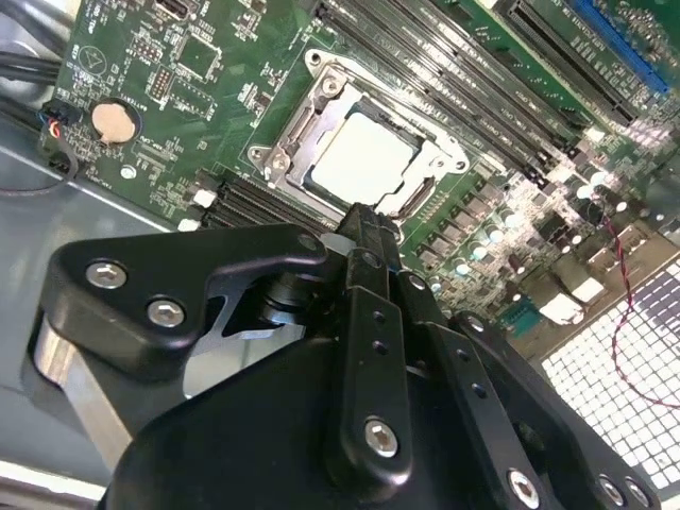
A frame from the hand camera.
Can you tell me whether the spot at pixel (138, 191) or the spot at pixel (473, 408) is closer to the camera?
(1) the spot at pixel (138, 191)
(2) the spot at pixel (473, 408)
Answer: (2)
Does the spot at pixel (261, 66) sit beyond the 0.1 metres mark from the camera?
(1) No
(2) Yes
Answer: (2)
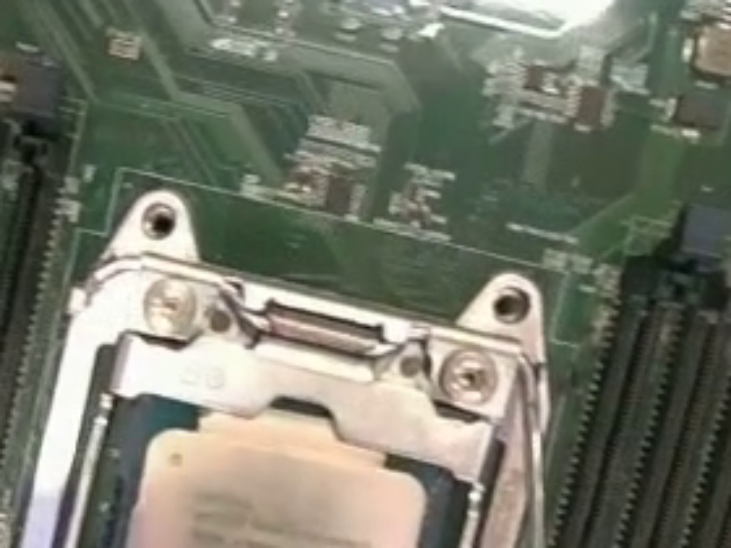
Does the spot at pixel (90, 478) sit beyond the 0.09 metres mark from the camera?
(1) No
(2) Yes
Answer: (2)
